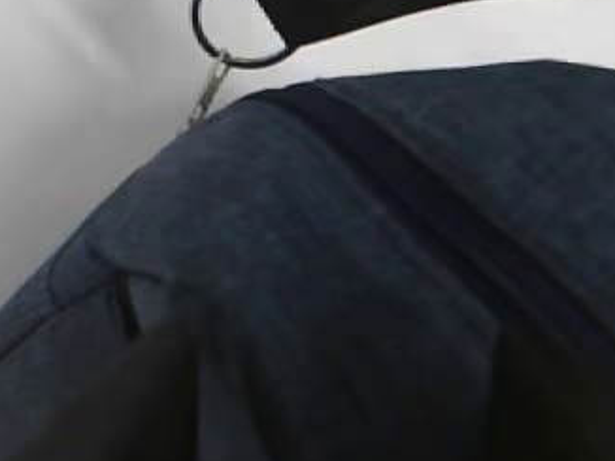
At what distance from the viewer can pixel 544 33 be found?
0.362 m

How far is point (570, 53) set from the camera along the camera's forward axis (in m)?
0.365

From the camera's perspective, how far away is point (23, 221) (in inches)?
11.83

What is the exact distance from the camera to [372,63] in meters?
0.332

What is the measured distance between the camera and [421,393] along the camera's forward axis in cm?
10.8

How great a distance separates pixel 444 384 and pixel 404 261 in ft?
0.049

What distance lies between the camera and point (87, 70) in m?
0.314

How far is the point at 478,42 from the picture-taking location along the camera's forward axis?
351mm

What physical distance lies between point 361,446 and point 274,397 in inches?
0.44

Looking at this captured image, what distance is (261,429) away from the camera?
10.7cm

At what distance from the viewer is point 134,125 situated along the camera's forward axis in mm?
315

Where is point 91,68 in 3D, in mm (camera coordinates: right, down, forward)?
(-74, -55, 314)

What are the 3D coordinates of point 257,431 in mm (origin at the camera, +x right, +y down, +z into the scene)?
(-5, 22, 106)

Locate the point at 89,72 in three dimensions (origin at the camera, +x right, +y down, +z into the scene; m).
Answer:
(-0.074, -0.054, 0.314)
